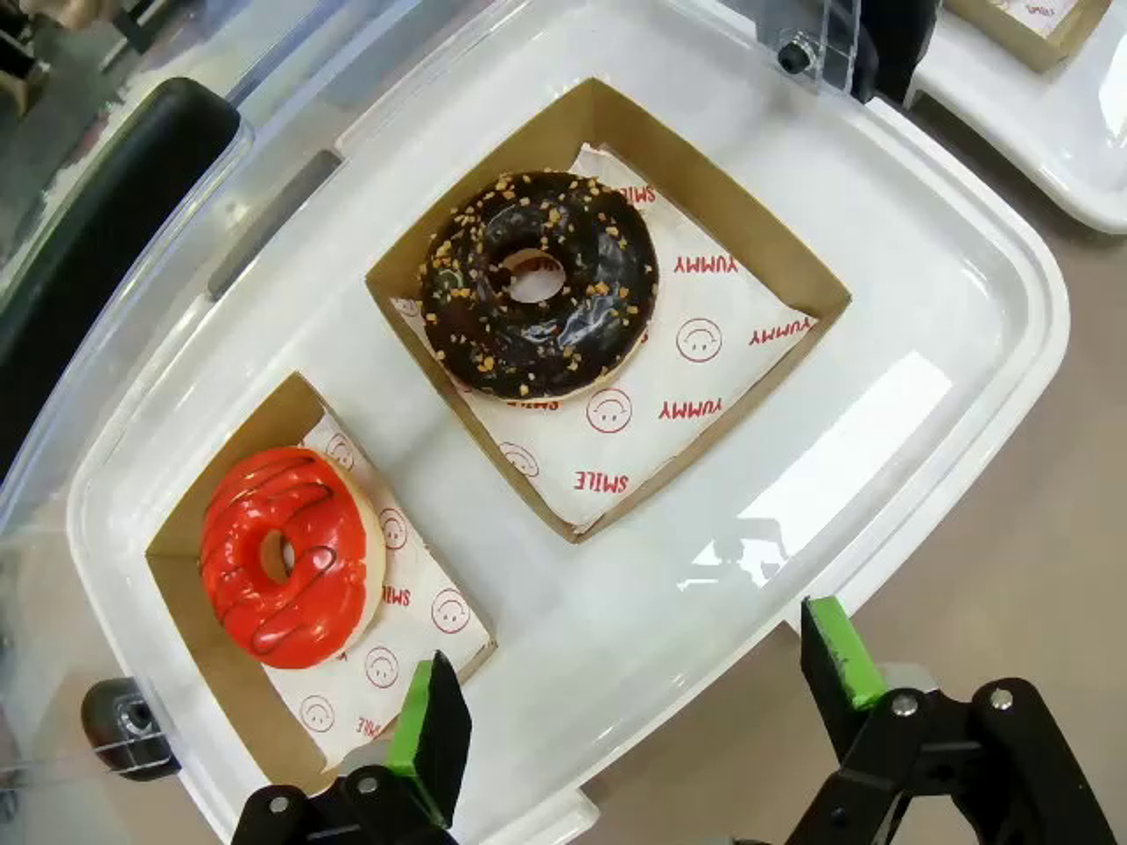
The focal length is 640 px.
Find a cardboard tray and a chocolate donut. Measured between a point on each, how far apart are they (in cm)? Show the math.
Cardboard tray: at (592, 113), depth ≈ 24.2 cm
Chocolate donut: at (515, 351), depth ≈ 22.8 cm
Difference across the image ≈ 10.7 cm
Depth difference = 24.2 − 22.8 = 1.4 cm
Straight-line distance = √(difference across the image² + depth difference²) = √(10.7² + 1.4²) = 10.8 cm
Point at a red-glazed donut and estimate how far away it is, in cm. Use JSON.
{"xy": [287, 492], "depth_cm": 23.9}
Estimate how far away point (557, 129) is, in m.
0.242
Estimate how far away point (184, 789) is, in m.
0.278
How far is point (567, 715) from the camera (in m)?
0.232
